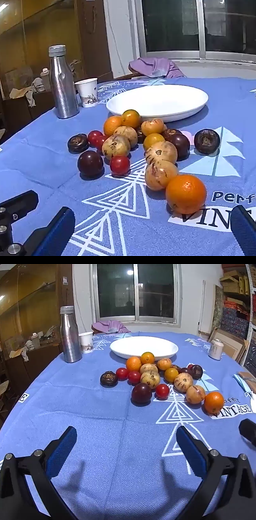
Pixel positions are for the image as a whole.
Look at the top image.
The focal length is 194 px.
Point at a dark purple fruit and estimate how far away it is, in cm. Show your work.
Location: (90, 163)
Endpoints: (84, 151), (96, 175)
Apparent span = √((96 − 84)² + (175 − 151)²) = 27 px
Real span ≈ 4.0 cm
Depth = focal length × real span ÷ apparent span = 194 × 4.0 ÷ 27 = 28.7 cm
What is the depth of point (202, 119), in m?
0.426
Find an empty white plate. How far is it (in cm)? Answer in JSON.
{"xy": [157, 103], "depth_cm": 52.3}
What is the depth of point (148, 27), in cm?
150.4
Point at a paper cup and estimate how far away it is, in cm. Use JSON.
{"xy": [87, 92], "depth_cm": 55.6}
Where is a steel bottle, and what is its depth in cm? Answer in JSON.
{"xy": [62, 83], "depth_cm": 47.8}
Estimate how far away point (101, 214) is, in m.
0.220
